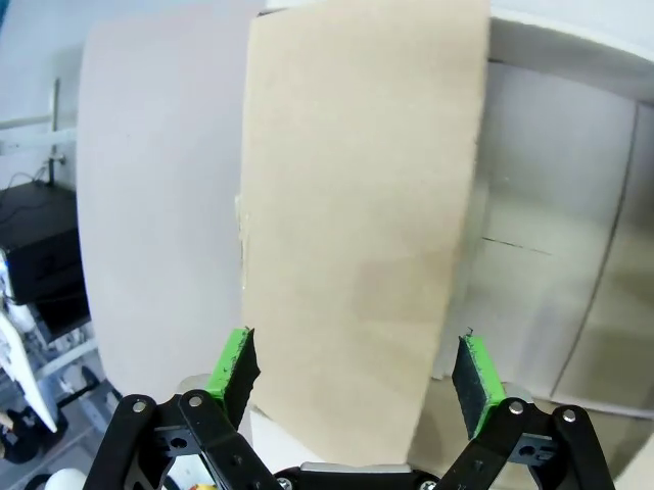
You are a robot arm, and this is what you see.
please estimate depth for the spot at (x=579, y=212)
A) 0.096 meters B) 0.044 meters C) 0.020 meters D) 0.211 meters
D
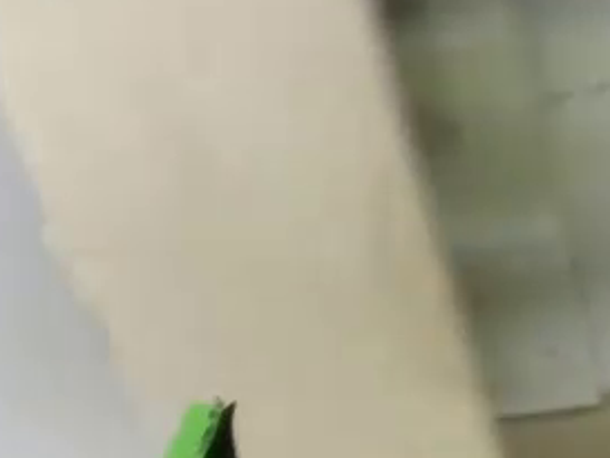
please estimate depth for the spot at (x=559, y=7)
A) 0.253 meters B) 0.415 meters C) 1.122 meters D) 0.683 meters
A
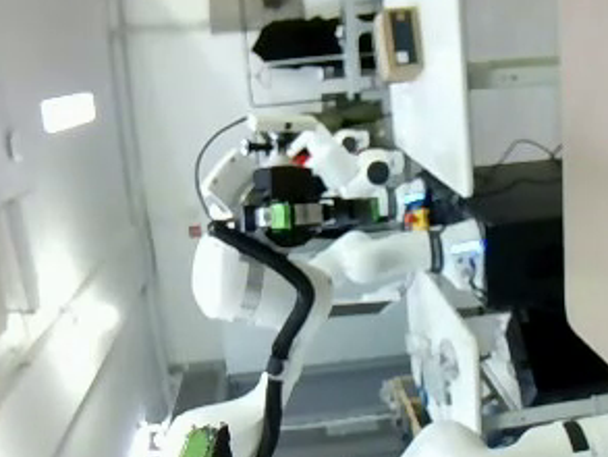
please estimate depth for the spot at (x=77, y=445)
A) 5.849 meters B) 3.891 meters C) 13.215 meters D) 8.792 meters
B
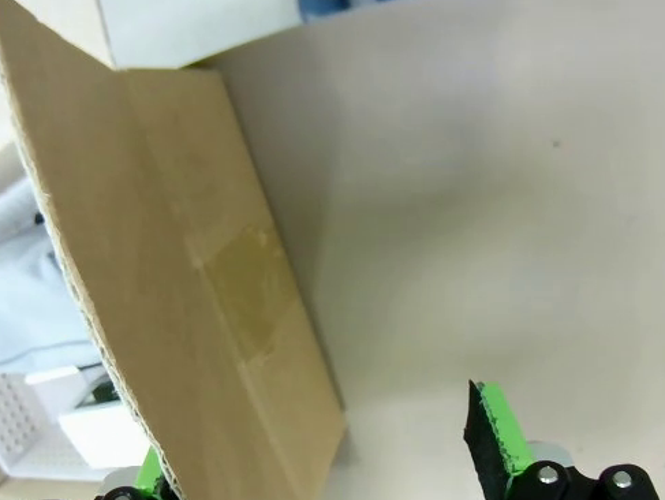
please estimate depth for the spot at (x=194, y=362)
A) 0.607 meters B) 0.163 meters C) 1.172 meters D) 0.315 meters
B
